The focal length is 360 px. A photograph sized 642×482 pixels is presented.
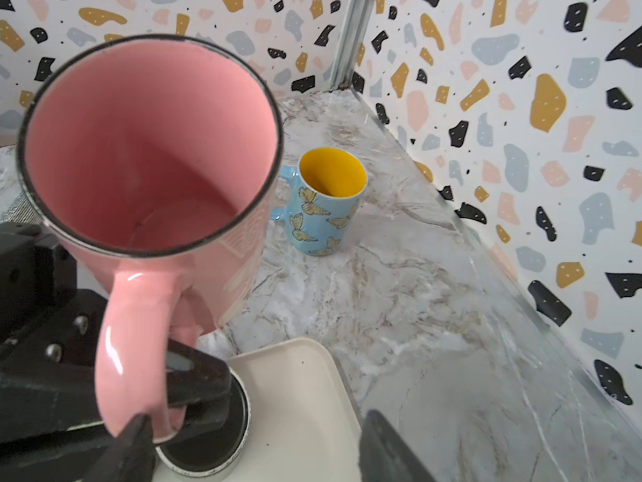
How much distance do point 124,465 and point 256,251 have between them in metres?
0.077

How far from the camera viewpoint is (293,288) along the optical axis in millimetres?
471

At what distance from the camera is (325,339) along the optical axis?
445 millimetres

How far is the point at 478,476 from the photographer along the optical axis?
40.9 centimetres

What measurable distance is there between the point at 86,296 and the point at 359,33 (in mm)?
717

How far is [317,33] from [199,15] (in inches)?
9.35

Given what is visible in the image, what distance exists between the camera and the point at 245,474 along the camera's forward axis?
0.348 metres

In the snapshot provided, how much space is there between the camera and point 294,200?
0.447 m

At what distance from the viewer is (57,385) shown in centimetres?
10.1

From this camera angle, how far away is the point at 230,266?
12.1 cm

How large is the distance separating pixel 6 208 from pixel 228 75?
1.617ft

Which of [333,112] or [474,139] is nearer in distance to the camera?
[474,139]

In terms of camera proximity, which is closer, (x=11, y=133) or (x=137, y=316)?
(x=137, y=316)

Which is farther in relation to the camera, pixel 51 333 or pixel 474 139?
pixel 474 139

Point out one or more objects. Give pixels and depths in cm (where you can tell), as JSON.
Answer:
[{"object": "black cup", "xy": [207, 441]}, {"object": "butterfly mug", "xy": [328, 207], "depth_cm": 42.2}, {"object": "pink mug", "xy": [150, 144]}]

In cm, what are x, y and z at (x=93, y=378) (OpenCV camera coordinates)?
(-7.5, 4.3, 11.0)

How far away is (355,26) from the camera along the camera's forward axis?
0.701 metres

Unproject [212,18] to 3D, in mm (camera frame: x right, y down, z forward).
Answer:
(-185, -354, 574)
